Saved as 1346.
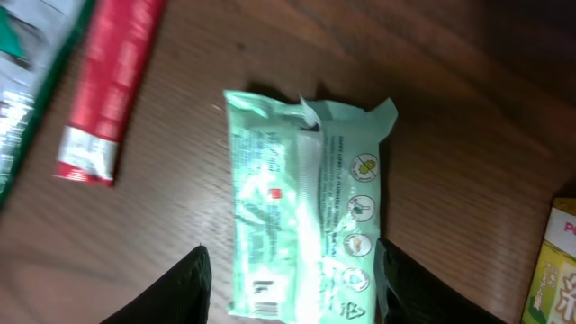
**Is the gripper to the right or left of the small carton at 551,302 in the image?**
left

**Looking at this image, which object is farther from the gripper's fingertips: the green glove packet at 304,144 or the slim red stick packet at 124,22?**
slim red stick packet

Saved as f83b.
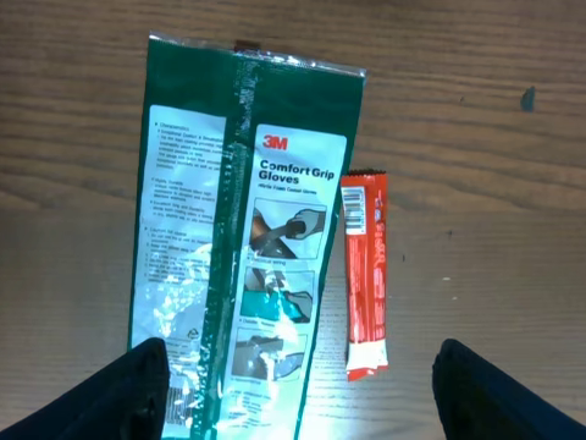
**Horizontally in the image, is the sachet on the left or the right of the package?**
right

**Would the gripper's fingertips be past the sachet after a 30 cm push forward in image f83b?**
Yes.

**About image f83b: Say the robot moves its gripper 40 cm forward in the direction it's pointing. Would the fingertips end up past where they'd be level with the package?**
Yes.

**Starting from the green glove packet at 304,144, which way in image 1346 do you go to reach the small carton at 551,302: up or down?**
down

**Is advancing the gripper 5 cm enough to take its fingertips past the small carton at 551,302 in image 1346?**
Yes.

